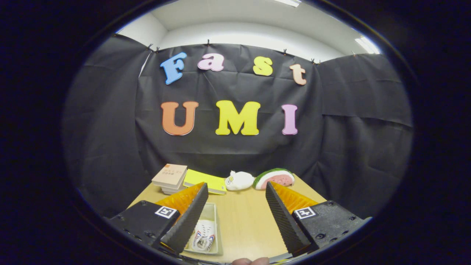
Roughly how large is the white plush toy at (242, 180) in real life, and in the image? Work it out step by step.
Actual span ≈ 18.8 cm
Endpoints: (224, 180), (254, 180)
Apparent span = 254 - 224 = 30 px
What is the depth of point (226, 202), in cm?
54.6
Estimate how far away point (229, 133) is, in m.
0.909
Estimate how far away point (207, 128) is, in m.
0.881
